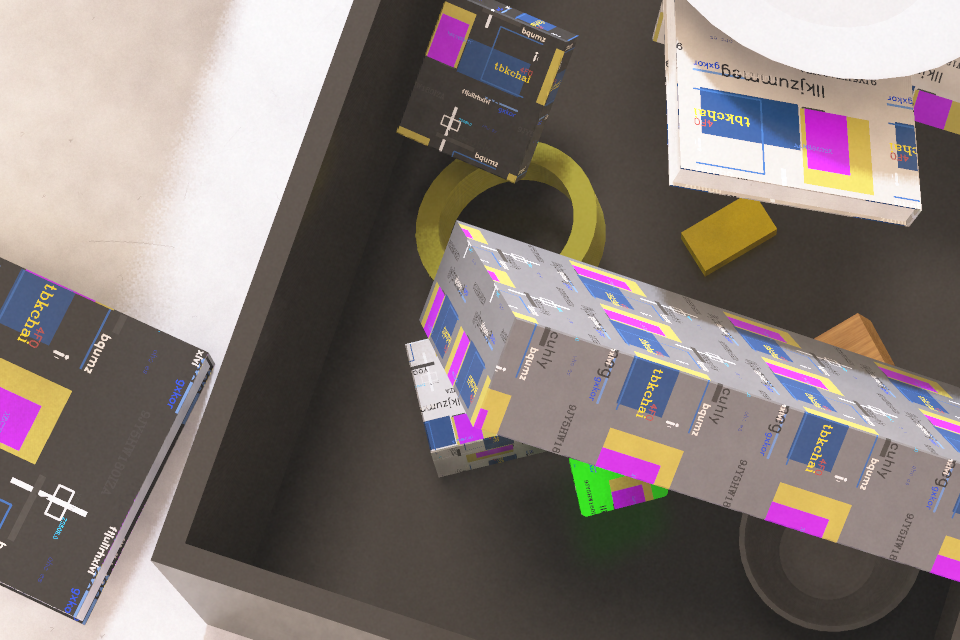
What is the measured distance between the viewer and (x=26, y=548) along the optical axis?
1.864m

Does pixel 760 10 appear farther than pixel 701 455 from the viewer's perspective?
Yes

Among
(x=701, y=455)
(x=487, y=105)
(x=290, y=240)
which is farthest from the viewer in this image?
(x=487, y=105)

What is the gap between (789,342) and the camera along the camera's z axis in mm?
1742

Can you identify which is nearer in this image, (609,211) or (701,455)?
(701,455)

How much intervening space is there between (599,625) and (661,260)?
0.212 meters

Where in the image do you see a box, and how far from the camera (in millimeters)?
(698, 399), 1572 millimeters

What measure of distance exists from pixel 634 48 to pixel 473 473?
26.6cm

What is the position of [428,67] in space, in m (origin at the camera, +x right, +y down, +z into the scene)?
(-0.028, -0.137, 1.824)

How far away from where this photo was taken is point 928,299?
1.901 metres

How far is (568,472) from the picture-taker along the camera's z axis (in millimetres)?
1888

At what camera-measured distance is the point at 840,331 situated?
1814 mm

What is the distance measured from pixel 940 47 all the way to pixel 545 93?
21.6 cm

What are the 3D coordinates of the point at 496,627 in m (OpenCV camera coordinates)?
(0.009, 0.171, 1.869)

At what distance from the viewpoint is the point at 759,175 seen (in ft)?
5.594

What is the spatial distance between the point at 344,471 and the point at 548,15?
292 mm

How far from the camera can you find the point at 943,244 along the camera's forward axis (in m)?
1.908

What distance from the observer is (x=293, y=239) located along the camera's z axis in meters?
1.702
